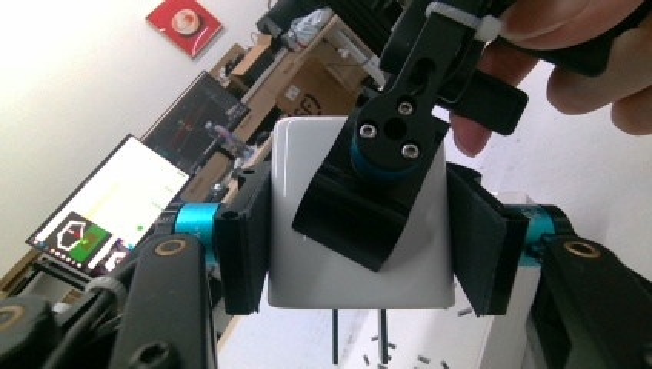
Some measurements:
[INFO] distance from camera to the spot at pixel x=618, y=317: 5.0 cm
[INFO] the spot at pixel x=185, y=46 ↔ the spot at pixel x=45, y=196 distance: 152.8 cm
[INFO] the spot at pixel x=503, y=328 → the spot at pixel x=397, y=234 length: 12.5 cm
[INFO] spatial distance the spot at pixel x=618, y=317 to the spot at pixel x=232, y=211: 7.0 cm
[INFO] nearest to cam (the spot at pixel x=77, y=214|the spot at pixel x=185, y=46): the spot at pixel x=77, y=214
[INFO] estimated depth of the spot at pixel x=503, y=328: 15.7 cm
